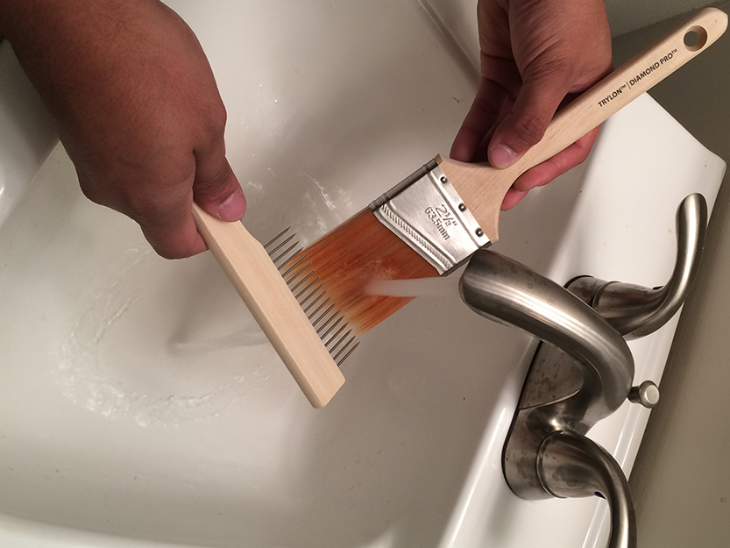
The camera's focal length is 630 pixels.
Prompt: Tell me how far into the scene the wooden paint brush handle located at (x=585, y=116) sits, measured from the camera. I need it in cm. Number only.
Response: 40.7

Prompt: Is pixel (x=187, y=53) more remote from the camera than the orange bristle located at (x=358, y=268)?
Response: No

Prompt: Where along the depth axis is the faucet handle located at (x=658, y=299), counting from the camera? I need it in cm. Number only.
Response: 38.5

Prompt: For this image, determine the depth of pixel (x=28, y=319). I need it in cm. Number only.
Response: 43.3

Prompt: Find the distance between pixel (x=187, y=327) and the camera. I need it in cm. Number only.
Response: 52.6

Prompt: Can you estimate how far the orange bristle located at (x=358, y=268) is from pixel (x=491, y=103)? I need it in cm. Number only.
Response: 20.7

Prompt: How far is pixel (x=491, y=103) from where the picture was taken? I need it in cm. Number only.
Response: 54.6

